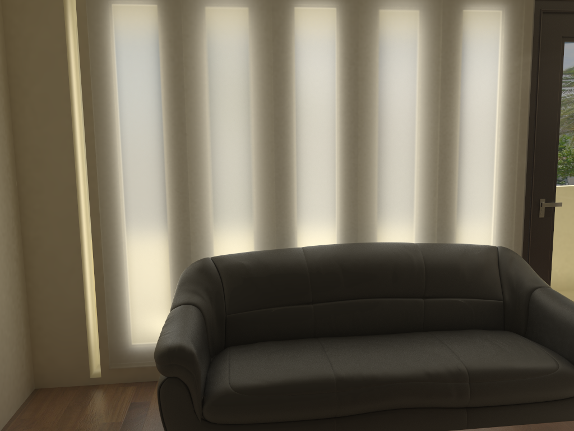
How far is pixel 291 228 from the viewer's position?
3263 millimetres

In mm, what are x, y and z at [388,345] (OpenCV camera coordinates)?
(541, 696, 2656)

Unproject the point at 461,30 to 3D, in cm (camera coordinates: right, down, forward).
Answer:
(113, -120, 322)

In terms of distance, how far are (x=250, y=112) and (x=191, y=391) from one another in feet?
5.59

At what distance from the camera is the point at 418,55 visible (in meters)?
3.21

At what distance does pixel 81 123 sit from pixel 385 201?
6.75ft

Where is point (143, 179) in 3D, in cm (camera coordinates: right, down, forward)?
(-90, -22, 311)

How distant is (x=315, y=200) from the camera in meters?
3.26

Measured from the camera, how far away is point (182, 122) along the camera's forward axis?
3.09 meters

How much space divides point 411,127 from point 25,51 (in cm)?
243

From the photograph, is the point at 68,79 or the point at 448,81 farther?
the point at 448,81

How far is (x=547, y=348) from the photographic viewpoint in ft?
8.80

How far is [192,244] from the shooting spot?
10.5 ft

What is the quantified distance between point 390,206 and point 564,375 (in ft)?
4.56

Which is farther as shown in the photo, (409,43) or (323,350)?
(409,43)

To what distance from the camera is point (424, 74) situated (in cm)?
323

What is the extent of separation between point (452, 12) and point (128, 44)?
2.05 metres

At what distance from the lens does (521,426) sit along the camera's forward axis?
1853 mm

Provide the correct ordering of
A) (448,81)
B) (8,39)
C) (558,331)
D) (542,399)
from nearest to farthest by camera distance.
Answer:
(542,399) → (558,331) → (8,39) → (448,81)

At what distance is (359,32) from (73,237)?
2.22 m

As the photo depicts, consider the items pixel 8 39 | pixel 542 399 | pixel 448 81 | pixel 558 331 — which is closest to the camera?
pixel 542 399

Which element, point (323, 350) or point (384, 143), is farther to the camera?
point (384, 143)

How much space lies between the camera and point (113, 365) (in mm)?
3244
